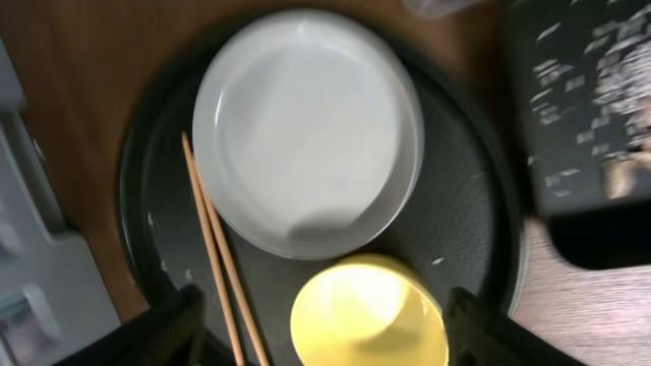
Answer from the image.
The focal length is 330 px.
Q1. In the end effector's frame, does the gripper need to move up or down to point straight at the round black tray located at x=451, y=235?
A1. down

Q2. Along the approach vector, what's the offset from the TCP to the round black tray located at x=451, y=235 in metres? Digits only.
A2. 0.145

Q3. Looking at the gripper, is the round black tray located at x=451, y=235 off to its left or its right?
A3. right

